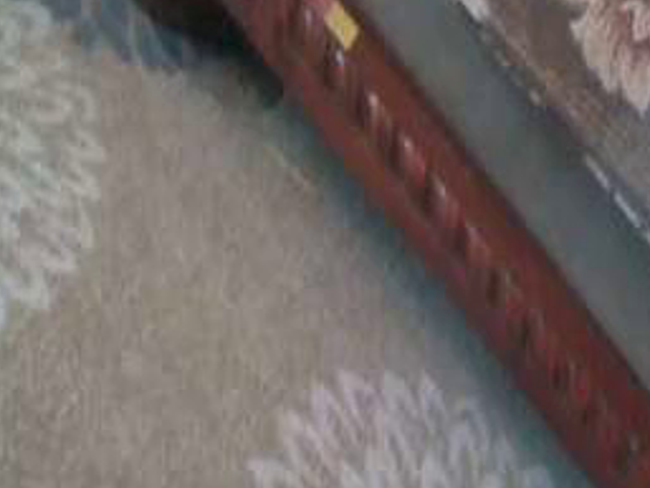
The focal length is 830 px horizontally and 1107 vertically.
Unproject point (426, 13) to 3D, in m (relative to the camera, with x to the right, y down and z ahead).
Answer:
(0.083, -0.136, 0.670)

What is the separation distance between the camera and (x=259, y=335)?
0.682 m

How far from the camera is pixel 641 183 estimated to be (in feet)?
1.812

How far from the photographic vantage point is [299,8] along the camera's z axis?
2.332 feet

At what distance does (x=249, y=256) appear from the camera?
0.724 meters

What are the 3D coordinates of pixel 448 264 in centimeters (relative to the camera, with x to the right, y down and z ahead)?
(10.9, 1.3, 70.8)

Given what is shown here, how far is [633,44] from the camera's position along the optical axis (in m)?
0.531

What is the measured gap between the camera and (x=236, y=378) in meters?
0.647

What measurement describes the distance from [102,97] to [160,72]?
74mm

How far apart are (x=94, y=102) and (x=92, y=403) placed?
0.744ft

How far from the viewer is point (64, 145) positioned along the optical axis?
2.207 ft

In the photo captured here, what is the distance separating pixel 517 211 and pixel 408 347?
0.158 meters

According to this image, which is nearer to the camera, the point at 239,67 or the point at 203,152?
the point at 203,152

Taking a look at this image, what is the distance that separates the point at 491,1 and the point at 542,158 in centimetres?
12.0

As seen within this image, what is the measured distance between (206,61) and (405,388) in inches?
12.08

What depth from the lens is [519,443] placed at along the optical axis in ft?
2.632

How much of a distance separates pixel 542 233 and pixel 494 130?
0.253 feet

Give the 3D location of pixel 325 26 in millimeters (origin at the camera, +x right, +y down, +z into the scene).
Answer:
(3, -134, 705)

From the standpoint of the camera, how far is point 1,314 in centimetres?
56.4
